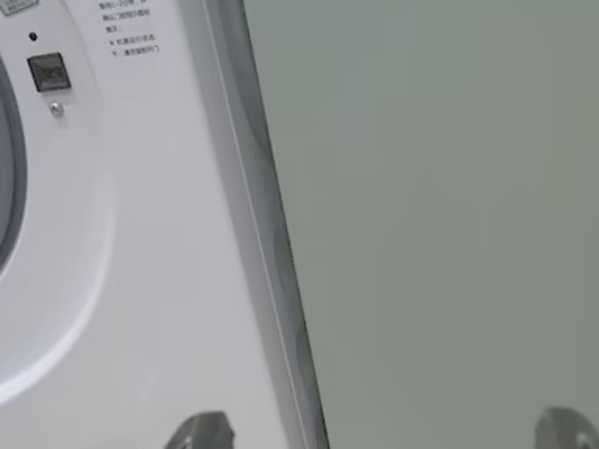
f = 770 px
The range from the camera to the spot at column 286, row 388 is 62.8 cm.
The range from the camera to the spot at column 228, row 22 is 54.0 cm.
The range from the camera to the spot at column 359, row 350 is 60.6 cm.
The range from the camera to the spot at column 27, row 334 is 63.9 cm.
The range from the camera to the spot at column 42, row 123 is 57.5 cm.
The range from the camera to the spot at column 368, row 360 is 60.8 cm.
